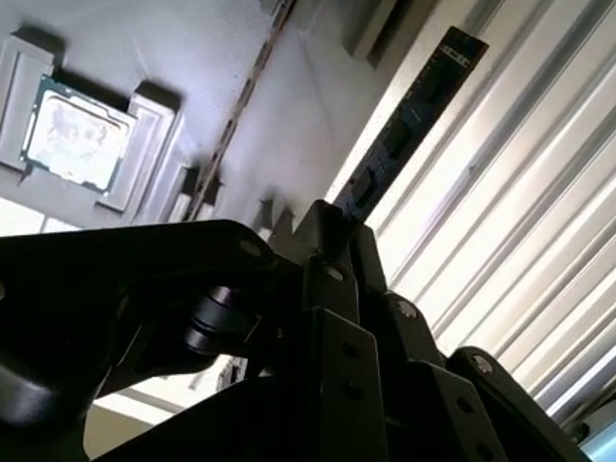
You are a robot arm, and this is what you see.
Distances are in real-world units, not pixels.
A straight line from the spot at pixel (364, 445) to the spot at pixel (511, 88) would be 20.4 centimetres long.
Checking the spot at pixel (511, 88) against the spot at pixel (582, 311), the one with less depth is the spot at pixel (511, 88).
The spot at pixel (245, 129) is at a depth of 23.5 centimetres.
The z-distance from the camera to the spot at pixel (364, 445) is 7.1 centimetres.
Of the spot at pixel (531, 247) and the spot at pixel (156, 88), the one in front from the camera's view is the spot at pixel (156, 88).
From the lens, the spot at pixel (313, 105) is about 23.2 centimetres away.
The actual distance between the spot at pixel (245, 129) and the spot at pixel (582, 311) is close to 20.1 centimetres.
